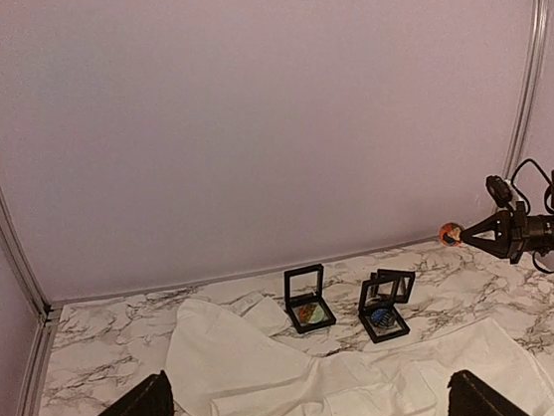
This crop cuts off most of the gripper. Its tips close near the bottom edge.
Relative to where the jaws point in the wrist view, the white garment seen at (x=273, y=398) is 29.4 centimetres down.
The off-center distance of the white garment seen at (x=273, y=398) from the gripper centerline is 4.7 centimetres to the left.
